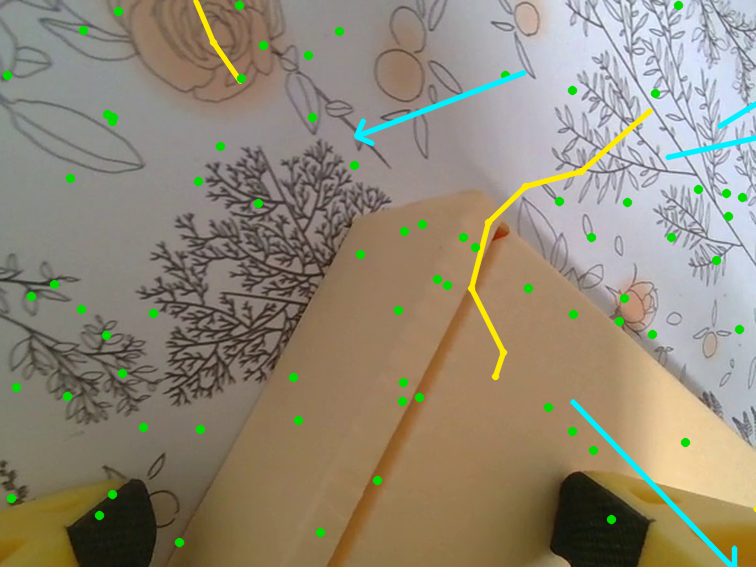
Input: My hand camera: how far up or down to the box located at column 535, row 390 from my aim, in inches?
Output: 0.8 up
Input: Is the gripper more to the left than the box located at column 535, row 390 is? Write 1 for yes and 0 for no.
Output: 1
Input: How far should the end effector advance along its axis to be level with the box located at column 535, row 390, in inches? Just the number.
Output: 0.2
